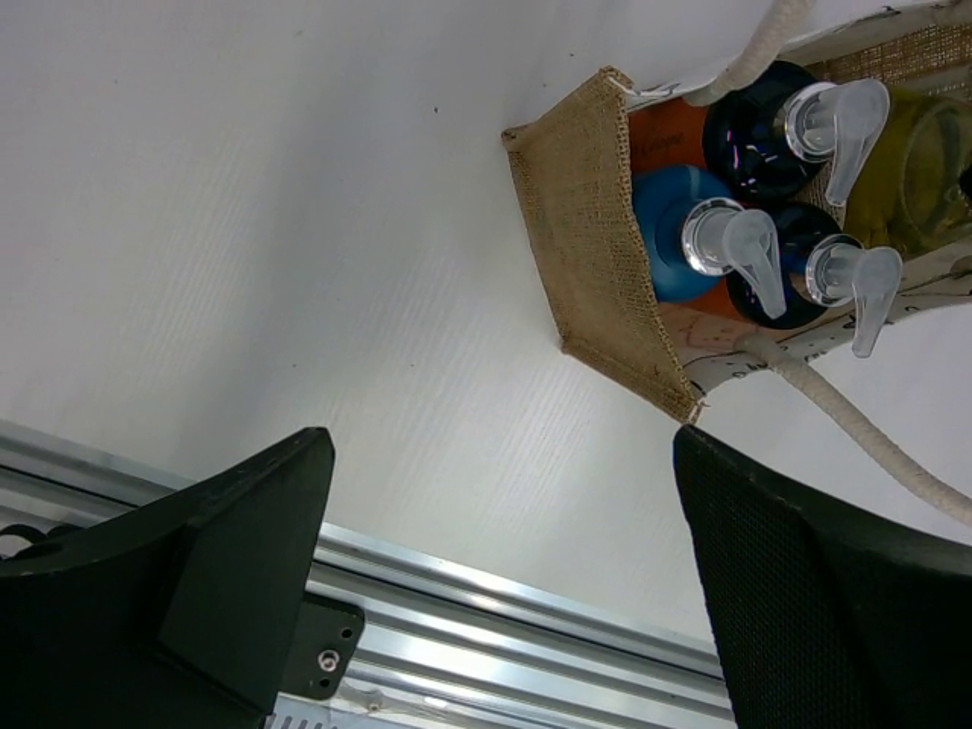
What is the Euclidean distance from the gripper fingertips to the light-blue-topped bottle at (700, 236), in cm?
11.7 cm.
